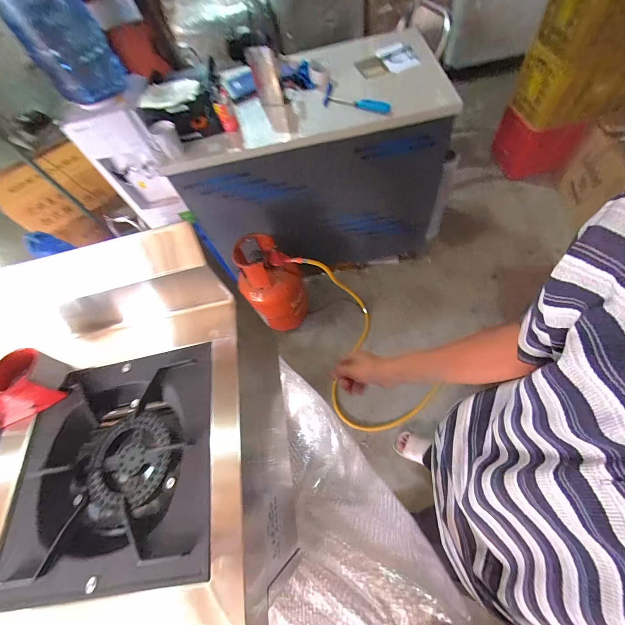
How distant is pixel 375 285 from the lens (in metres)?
1.750

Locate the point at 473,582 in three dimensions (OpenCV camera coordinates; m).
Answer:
(0.247, 0.414, 0.444)

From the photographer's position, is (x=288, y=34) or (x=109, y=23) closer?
(x=109, y=23)

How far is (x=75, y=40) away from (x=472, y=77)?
227.5cm

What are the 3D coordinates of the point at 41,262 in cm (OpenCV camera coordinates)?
(-39.8, -7.4, 42.5)

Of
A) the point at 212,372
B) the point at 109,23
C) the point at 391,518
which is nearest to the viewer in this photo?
the point at 212,372

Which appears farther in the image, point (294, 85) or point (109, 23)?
point (109, 23)

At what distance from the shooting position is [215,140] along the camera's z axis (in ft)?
3.748

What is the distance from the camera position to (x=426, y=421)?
1.341 meters

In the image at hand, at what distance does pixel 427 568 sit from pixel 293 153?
1239mm

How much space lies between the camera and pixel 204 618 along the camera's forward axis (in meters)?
0.333

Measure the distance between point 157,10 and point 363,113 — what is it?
4.250 ft

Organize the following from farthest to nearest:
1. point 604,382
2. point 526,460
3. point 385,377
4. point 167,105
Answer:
point 167,105 > point 385,377 > point 526,460 > point 604,382

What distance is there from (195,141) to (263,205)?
1.185 ft

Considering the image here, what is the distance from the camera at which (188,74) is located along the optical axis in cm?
148.5

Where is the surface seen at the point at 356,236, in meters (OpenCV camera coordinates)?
(0.247, -0.426, 1.627)

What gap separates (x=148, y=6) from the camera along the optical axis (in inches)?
56.77

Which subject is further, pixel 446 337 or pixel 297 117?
pixel 446 337

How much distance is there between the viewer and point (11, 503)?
0.404 meters

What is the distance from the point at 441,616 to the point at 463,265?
6.175 ft

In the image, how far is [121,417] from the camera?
470mm

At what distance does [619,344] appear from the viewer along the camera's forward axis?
206 mm

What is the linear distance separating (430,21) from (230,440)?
2.023 meters
